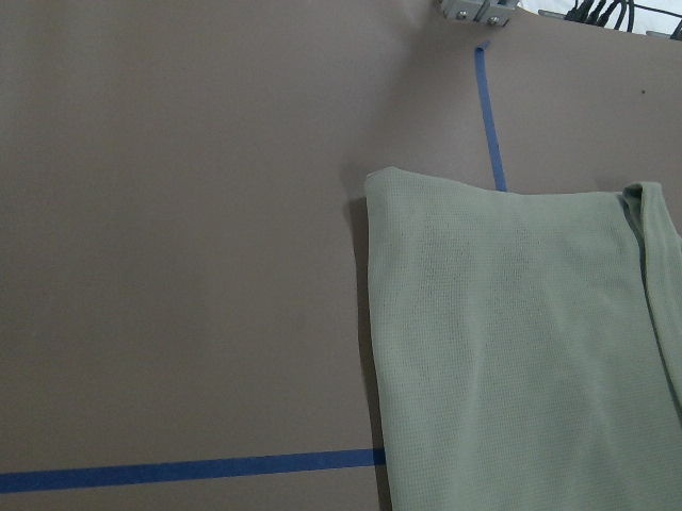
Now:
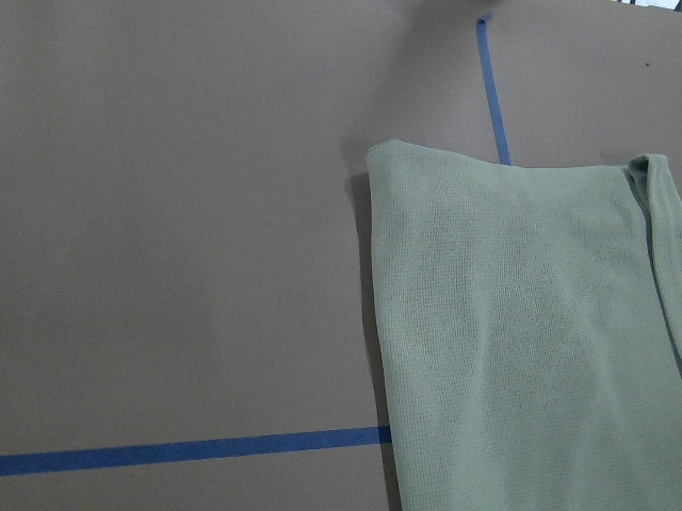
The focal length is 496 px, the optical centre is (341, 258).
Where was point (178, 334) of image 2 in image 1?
[178, 356]
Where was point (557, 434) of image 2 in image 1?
[549, 459]
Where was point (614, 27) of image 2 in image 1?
[610, 55]
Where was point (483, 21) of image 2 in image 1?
[481, 49]
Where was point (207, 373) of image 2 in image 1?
[205, 394]
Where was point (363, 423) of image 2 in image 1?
[358, 445]
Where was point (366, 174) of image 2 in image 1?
[363, 199]
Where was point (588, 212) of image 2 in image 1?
[582, 238]
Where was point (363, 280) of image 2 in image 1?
[360, 304]
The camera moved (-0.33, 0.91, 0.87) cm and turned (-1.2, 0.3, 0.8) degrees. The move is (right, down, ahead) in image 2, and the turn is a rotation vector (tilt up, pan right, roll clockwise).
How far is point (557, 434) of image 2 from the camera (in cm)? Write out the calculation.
In image 1: (549, 459)
Lens distortion: small
With the camera's turn undone = (549, 459) rotated by (1.2, -0.3, -0.8) degrees = (547, 444)
Shift in x = 547 - 557 = -10 px
Pixels from centre = 547 - 341 = 206 px
Depth = (focal length × move right - pixels from centre × move ahead) / shift = (496 × (-0.33) - 206 × 0.87) / (-10) = (-163.68 - 179.22) / (-10) = -342.9 / (-10) = 34.3 cm
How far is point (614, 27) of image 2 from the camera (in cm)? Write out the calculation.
In image 1: (610, 55)
Lens distortion: small
With the camera's turn undone = (610, 55) rotated by (1.2, -0.3, -0.8) degrees = (606, 40)
Shift in y = 40 - 27 = 13 px
Pixels from centre = 40 - 258 = -218 px
Depth = (focal length × move down - pixels from centre × move ahead) / shift = (496 × 0.91 - (-218) × 0.87) / 13 = (451.36 - (-189.66)) / 13 = 641.02 / 13 = 49.3 cm
